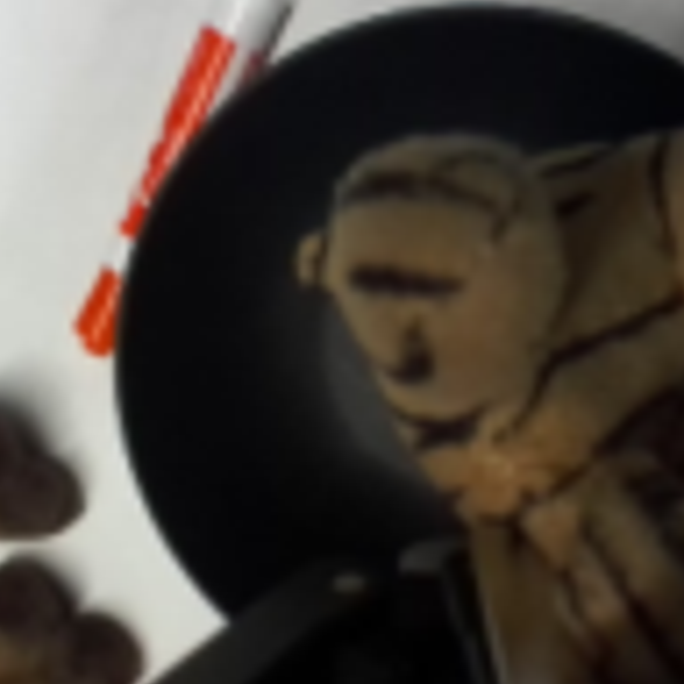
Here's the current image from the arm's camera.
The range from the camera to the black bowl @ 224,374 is 9.7 in.
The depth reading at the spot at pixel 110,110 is 10.8 in.
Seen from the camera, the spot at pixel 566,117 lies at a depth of 8.3 in.
